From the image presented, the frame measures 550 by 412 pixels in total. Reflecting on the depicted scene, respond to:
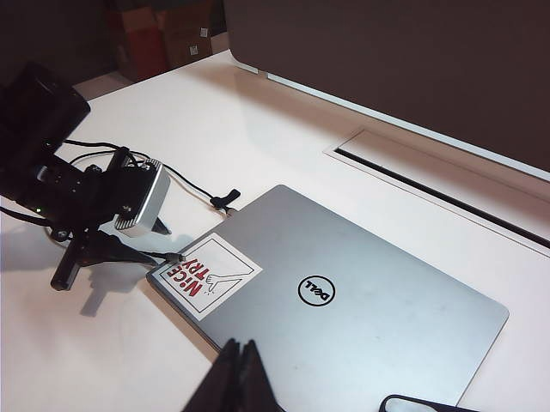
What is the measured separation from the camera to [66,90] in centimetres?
33.9

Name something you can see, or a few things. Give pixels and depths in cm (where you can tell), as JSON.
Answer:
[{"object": "laptop", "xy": [343, 299], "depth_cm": 41.4}, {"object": "phone", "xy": [421, 403]}]

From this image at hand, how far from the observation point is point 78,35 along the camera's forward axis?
8.647ft

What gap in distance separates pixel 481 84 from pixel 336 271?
360 mm

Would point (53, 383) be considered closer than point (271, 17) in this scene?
Yes

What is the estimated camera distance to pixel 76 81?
9.029ft

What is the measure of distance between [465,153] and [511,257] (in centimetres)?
23.0

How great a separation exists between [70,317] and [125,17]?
2.447 meters

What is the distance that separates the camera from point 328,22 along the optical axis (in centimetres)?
69.1

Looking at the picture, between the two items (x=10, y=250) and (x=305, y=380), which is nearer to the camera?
(x=305, y=380)

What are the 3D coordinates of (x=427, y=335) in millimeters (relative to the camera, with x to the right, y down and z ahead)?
(143, 127, 382)

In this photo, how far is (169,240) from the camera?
0.514 m

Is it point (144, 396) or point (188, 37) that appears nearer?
point (144, 396)

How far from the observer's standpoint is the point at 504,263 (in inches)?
18.64

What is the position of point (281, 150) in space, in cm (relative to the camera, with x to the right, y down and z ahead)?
(0.3, -9.4, 67.4)

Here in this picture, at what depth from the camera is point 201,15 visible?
2.720 meters

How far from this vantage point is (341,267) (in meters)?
0.447

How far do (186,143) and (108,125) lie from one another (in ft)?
0.583
